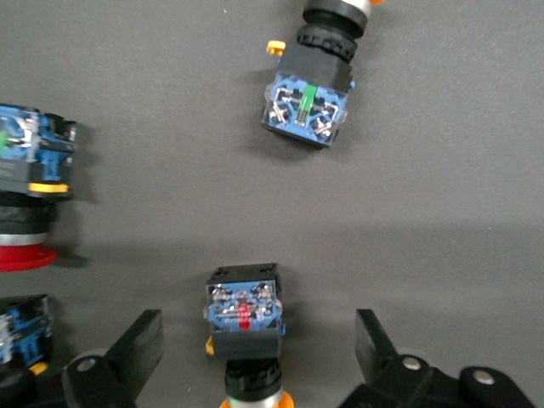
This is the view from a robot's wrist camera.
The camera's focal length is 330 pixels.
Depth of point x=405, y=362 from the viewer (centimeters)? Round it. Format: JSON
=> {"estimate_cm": 10}
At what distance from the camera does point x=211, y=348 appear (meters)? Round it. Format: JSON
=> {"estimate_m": 0.17}
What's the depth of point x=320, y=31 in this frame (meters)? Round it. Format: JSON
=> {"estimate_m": 0.14}
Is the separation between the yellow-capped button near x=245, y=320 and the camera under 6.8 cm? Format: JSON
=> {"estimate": false}
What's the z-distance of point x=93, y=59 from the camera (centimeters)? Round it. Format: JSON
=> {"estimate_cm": 17}
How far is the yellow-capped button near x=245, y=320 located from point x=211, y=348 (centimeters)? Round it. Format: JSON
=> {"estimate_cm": 3}
